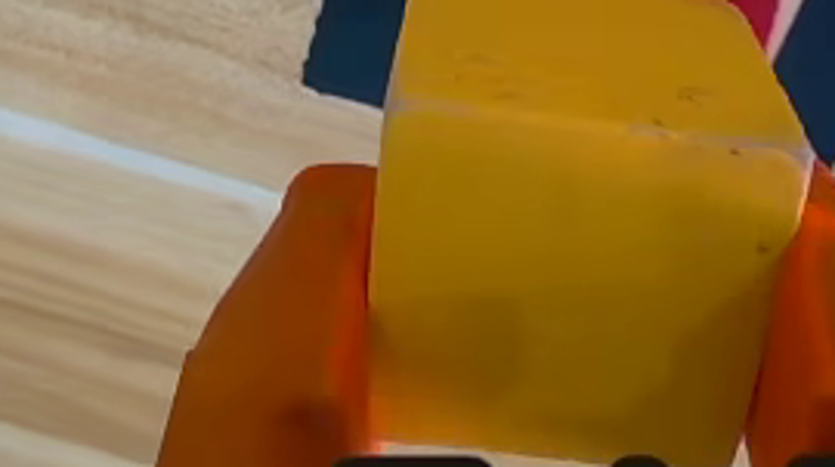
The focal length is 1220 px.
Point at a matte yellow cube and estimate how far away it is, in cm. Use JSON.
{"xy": [598, 159], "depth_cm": 11.8}
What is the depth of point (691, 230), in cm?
12.2
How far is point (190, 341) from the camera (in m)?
0.273
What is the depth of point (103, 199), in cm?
25.4
